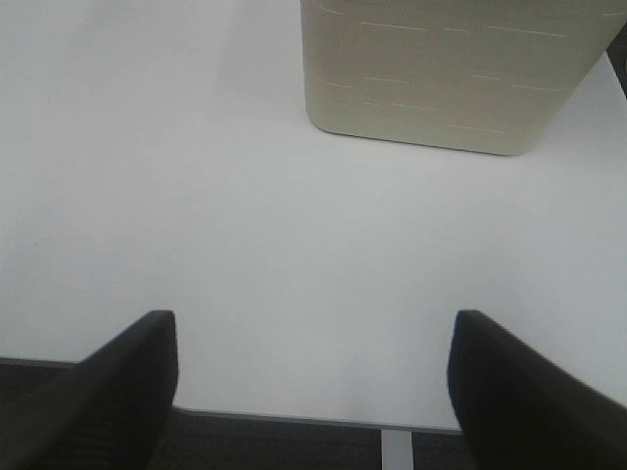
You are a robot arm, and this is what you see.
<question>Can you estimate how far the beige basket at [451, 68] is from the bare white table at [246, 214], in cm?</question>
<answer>Roughly 18.6 cm.</answer>
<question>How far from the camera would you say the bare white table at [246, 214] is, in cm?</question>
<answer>Roughly 38.9 cm.</answer>
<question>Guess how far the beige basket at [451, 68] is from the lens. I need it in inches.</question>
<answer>Roughly 13.4 in.</answer>
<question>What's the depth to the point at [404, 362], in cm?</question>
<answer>Roughly 32.9 cm.</answer>
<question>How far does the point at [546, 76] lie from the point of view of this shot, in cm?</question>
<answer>Roughly 33.3 cm.</answer>
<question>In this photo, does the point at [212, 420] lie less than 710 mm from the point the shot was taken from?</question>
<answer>Yes.</answer>
